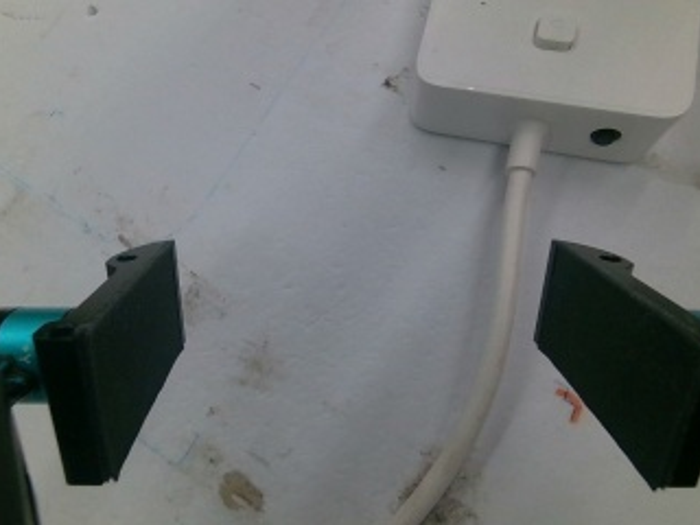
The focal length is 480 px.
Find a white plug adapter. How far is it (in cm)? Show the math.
Pixel: (578, 64)
Edge pixels: (416, 80), (694, 80)
Size in the image = 694 − 416 = 278 px
Actual size ≈ 8.5 cm
Depth = focal length × actual size ÷ size in the image = 480 × 8.5 ÷ 278 = 14.7 cm
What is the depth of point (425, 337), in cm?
16.6
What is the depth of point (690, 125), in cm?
17.3
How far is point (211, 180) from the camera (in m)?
0.197
